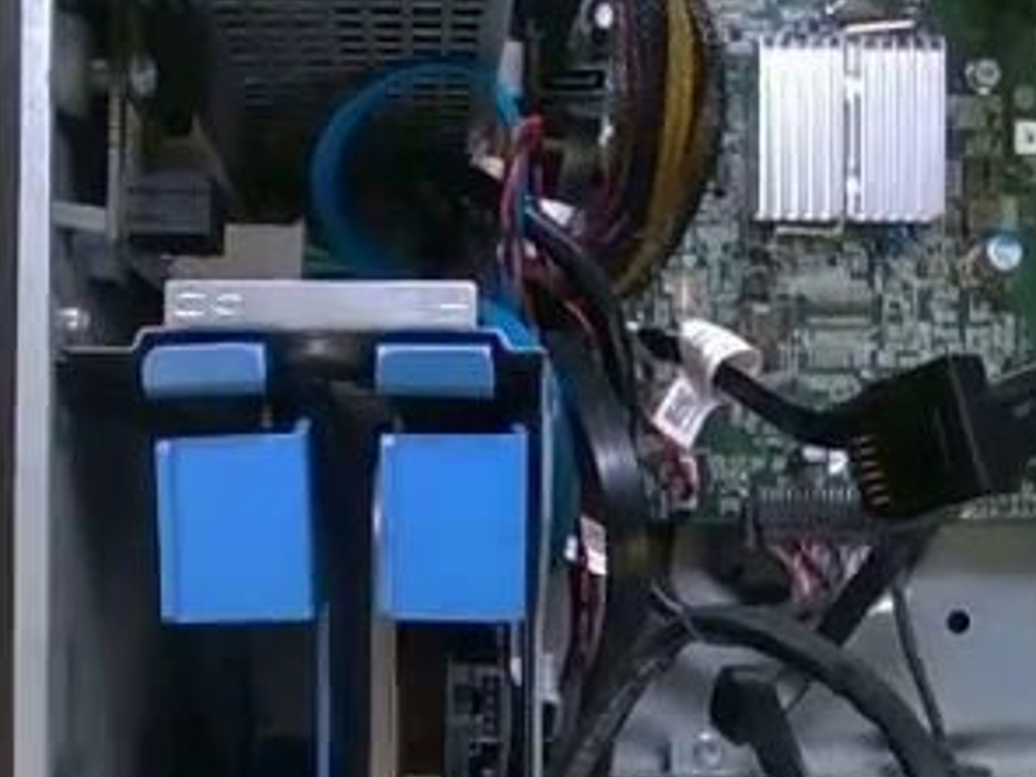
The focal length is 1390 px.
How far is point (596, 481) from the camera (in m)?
0.228
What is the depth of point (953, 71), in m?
0.325
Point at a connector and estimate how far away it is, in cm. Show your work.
Position in the image: (932, 439)
Opposite edges: (854, 459), (1002, 417)
Apparent span = sqrt((1002 - 854)^2 + (459 - 417)^2) = 154 px
True span: about 1.4 cm
Depth = focal length * true span / apparent span = 1390 * 1.4 / 154 = 12.6 cm
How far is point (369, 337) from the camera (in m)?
0.194
